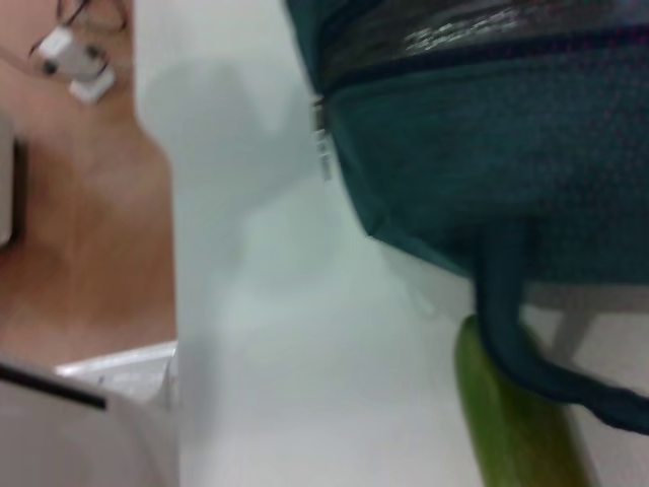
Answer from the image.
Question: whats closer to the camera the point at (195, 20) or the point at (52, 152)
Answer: the point at (195, 20)

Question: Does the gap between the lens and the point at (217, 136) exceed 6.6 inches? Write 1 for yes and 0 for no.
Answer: 1

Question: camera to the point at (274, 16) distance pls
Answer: 17.6 inches

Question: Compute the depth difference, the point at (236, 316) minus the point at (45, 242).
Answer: -40.1 inches

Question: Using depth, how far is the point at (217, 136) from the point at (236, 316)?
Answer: 5.1 inches

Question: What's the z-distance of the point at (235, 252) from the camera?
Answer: 14.6 inches

